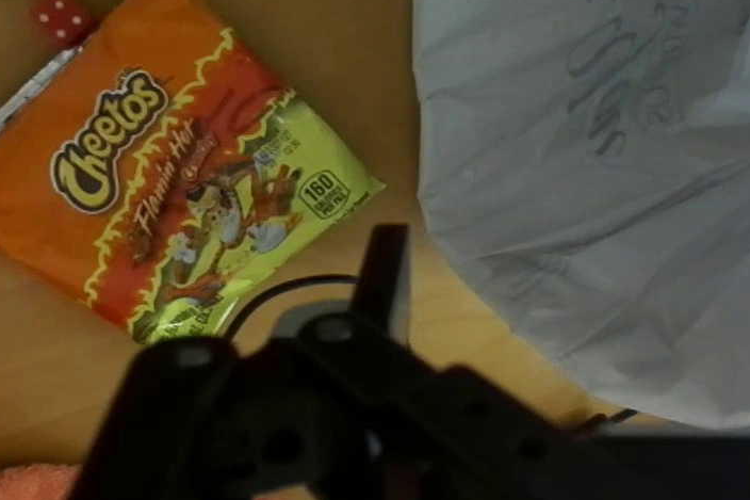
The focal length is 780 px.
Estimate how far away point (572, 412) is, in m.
0.468
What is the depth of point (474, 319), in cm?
41.5
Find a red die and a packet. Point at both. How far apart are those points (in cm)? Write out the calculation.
Red die: at (62, 17), depth ≈ 27.5 cm
Packet: at (156, 172), depth ≈ 30.0 cm
Gap across the image ≈ 5.9 cm
Depth gap = 30.0 − 27.5 = 2.5 cm
Distance = √(gap across the image² + depth gap²) = √(5.9² + 2.5²) = 6.4 cm
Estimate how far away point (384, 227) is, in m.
0.150
